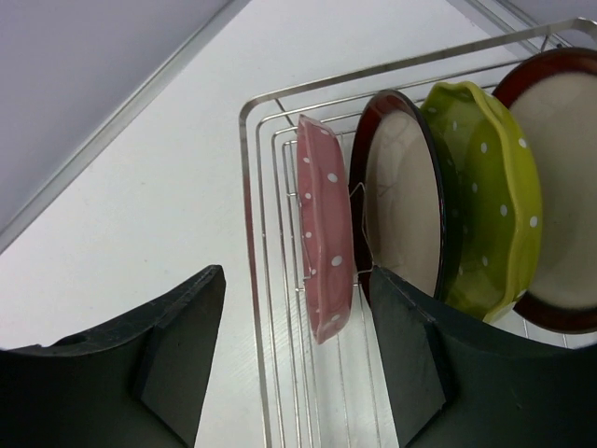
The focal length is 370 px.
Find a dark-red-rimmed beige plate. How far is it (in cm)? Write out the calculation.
Location: (550, 92)
Edges: (545, 52), (545, 327)
Size in the image = 327 - 52 = 275 px
Physical size ~ 19.6 cm
Distance = focal length * physical size / size in the image = 370 * 19.6 / 275 = 26.4 cm
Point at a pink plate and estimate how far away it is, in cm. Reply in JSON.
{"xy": [328, 263], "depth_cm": 23.9}
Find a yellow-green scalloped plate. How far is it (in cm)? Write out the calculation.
Location: (479, 133)
Edges: (471, 82), (502, 312)
Size in the image = sqrt((502 - 471)**2 + (312 - 82)**2) = 232 px
Physical size ~ 14.9 cm
Distance = focal length * physical size / size in the image = 370 * 14.9 / 232 = 23.8 cm
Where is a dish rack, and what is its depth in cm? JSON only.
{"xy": [324, 394], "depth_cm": 40.7}
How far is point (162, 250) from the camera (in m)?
0.492
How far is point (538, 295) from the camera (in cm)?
28.0
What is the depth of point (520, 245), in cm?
20.8
